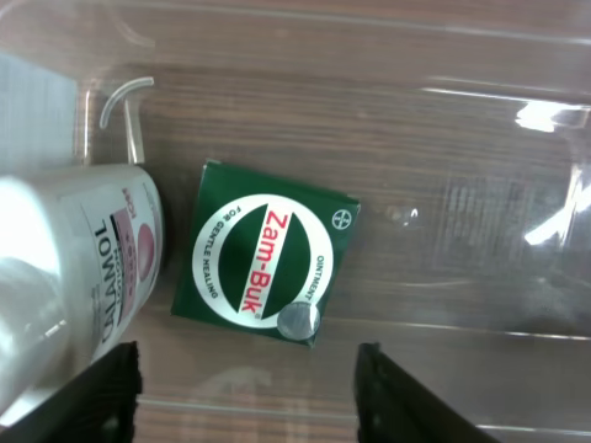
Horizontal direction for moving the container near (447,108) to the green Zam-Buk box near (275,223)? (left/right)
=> left
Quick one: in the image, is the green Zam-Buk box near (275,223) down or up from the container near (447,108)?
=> down
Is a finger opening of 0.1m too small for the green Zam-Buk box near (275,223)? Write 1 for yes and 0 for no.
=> 0
